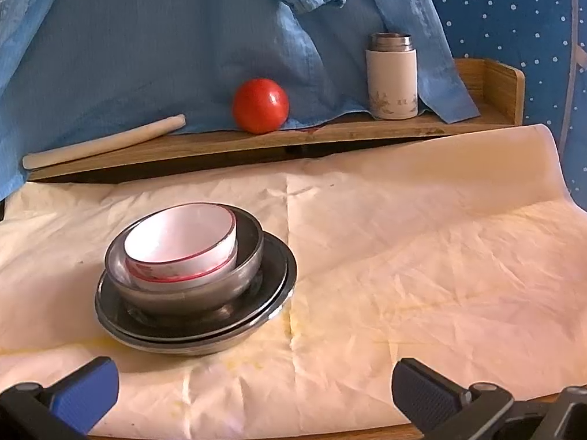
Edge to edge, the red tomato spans 0.068 metres.
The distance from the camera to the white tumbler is 0.472 metres.
